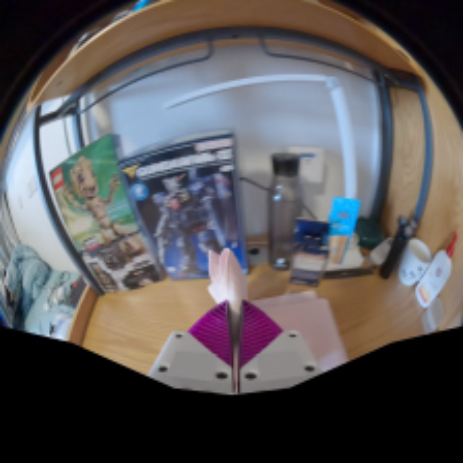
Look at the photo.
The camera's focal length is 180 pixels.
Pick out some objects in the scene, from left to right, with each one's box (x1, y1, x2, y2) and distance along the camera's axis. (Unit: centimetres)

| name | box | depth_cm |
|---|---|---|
| gundam model kit box | [50, 134, 161, 291] | 28.4 |
| gundam model kit box | [120, 132, 248, 279] | 27.9 |
| white desk lamp | [163, 74, 364, 271] | 23.5 |
| pink paper sheet | [252, 291, 347, 372] | 30.0 |
| gray water bottle | [269, 153, 302, 271] | 30.9 |
| blue packet | [329, 196, 362, 265] | 29.4 |

